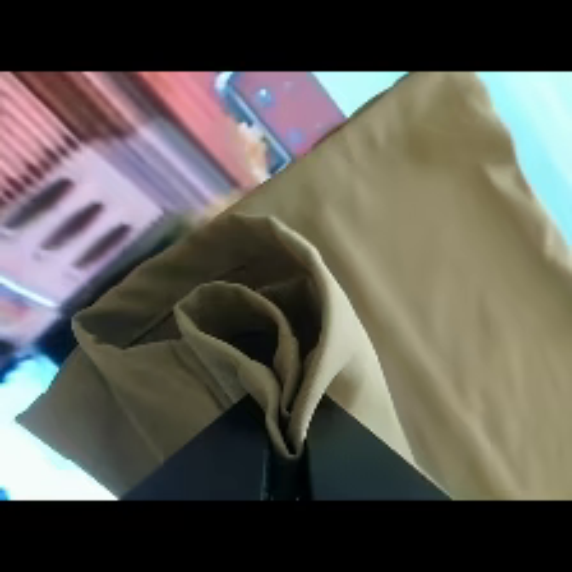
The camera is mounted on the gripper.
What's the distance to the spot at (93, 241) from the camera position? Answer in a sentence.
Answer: I'd estimate 24.3 centimetres.
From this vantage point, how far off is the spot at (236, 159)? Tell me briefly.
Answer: Looks like 26.5 centimetres.
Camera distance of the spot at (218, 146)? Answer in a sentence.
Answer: Its depth is about 26.2 centimetres.
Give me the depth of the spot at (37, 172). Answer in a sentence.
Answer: The spot at (37, 172) sits about 23.4 centimetres away.
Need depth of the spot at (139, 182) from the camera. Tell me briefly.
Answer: About 24.9 centimetres from the camera.
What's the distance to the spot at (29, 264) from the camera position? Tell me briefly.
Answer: Close to 23.3 centimetres.
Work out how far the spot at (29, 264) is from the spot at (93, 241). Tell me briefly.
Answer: Approximately 2.6 centimetres.
